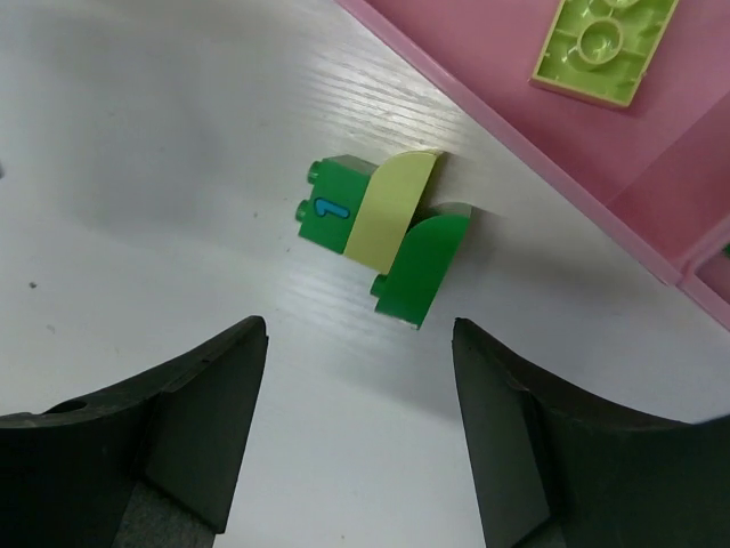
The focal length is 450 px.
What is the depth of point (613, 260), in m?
0.177
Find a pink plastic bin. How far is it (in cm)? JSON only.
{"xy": [684, 137], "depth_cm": 15.3}
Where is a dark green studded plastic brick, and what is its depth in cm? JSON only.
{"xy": [322, 206], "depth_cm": 16.6}
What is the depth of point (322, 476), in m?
0.243
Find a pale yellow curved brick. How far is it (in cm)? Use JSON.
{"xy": [394, 206], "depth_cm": 15.9}
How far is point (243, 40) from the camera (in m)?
0.184
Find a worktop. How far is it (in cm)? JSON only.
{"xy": [138, 171], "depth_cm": 21.4}
